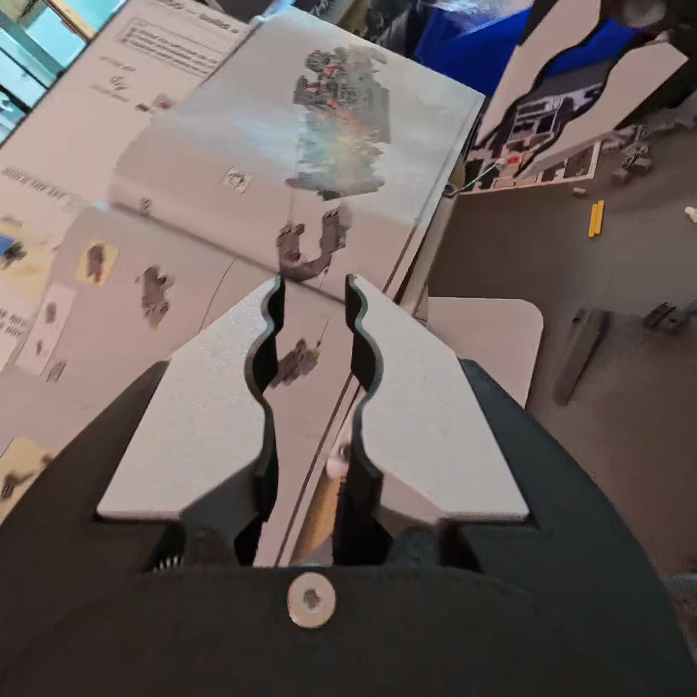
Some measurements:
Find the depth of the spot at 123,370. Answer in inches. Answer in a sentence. The spot at 123,370 has a depth from the camera of 9 inches.
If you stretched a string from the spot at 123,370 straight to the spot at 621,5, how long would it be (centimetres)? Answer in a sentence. The Euclidean distance from the spot at 123,370 to the spot at 621,5 measures 34 centimetres.
